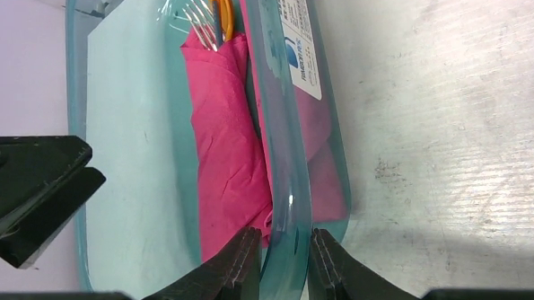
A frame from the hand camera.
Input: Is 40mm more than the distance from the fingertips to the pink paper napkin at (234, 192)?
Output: No
